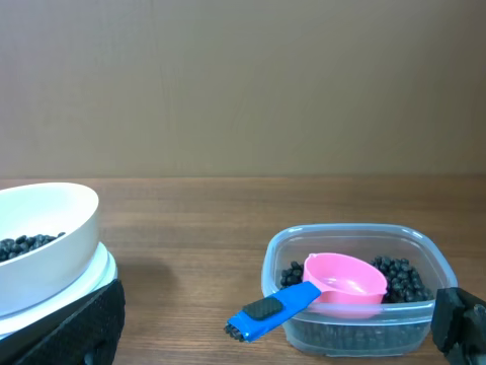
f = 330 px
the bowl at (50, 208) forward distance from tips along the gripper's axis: 269 millimeters
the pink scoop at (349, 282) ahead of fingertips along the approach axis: 180 millimeters
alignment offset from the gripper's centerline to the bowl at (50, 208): left by 284 millimeters; down by 120 millimeters
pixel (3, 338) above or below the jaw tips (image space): below
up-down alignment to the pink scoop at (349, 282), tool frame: down by 152 millimeters
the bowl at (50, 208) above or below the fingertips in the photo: above
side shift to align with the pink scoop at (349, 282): right by 63 millimeters
